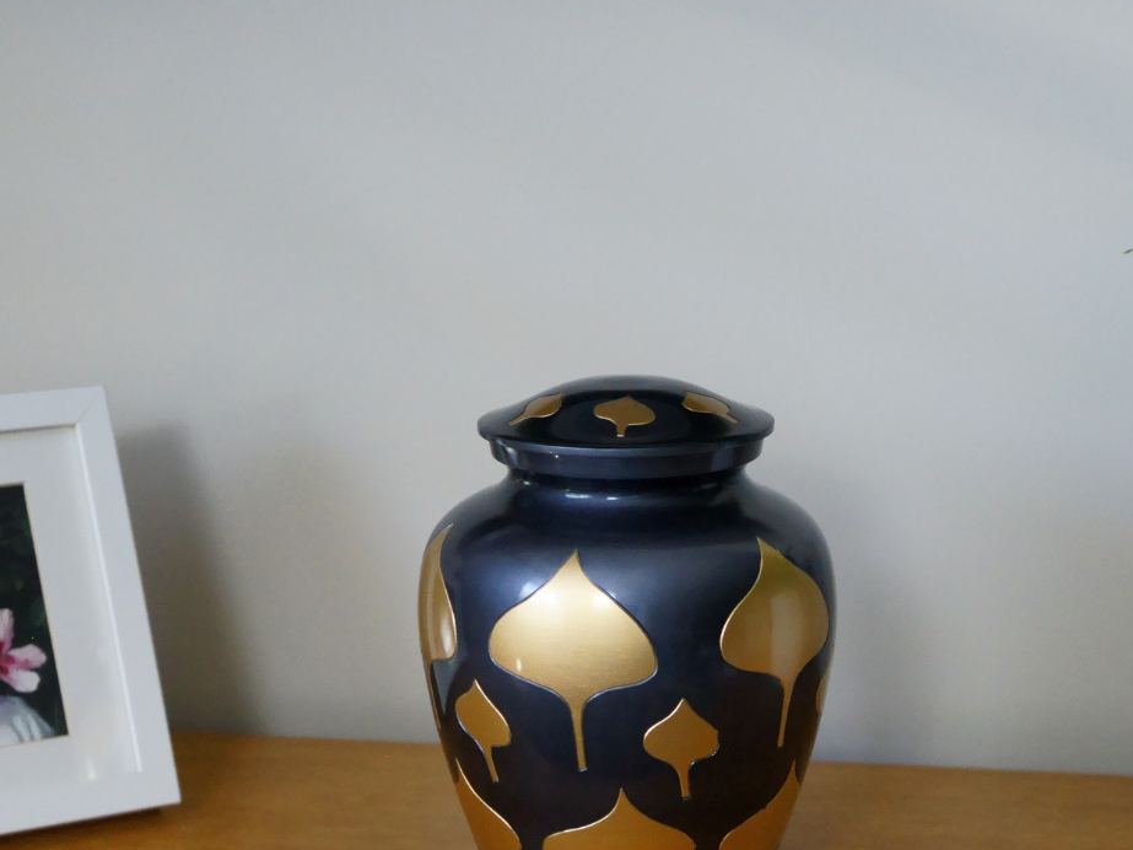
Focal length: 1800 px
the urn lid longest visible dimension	12.9 cm
